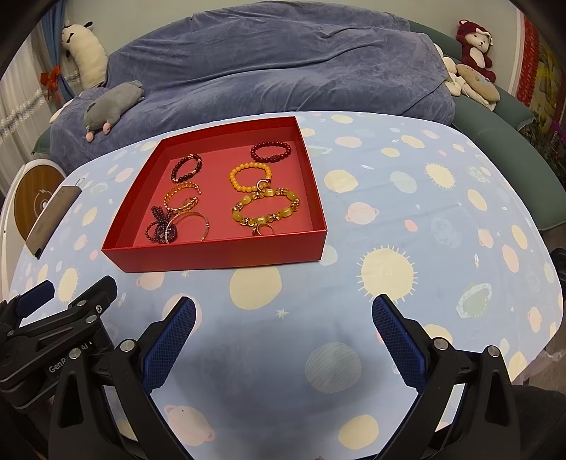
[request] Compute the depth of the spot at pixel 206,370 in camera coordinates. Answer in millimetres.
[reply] 162 mm
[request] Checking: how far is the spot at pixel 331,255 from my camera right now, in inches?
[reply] 9.0 in
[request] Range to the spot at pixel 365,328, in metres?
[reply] 0.180 m
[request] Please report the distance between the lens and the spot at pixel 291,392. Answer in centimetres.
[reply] 15.1 cm
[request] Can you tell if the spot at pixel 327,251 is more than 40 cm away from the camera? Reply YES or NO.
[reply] NO
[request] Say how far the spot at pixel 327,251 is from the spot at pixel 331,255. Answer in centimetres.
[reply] 0.7 cm
